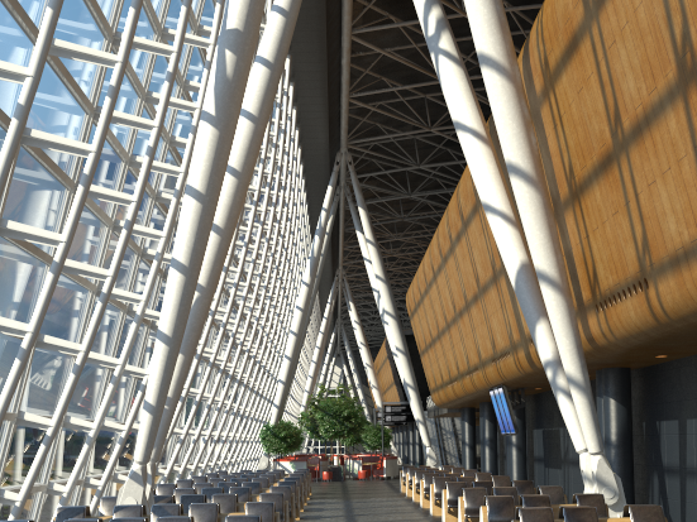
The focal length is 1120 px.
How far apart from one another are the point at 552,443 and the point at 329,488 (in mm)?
13259

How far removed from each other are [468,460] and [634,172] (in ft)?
105

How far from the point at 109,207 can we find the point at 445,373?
22301 mm

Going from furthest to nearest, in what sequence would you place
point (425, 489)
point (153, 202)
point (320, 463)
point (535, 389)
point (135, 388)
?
point (320, 463)
point (535, 389)
point (425, 489)
point (135, 388)
point (153, 202)

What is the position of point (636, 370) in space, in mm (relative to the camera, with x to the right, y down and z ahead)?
(5658, 2150, 21606)

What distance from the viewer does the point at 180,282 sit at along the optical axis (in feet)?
57.0

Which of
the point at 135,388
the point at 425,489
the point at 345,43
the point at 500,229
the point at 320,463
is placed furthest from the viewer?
the point at 320,463

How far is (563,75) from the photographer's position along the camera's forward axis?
51.7 ft

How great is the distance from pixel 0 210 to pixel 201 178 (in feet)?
14.5

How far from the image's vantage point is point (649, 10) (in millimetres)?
12008

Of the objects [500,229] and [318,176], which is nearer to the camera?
[500,229]

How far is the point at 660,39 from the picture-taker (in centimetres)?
1188

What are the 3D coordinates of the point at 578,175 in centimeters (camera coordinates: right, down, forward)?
(332, -123, 1618)

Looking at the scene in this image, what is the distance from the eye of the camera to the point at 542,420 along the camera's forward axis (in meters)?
31.6

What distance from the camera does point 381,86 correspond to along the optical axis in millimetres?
49013

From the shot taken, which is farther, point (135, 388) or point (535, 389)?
point (535, 389)

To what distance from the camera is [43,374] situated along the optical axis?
1681cm

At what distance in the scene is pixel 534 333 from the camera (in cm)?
1939

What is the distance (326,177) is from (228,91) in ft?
117

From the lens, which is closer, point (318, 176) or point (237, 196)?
point (237, 196)

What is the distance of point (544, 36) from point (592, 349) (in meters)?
5.22

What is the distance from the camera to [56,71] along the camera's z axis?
14.5 metres

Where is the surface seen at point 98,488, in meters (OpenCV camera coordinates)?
(-4.69, 4.26, 20.69)
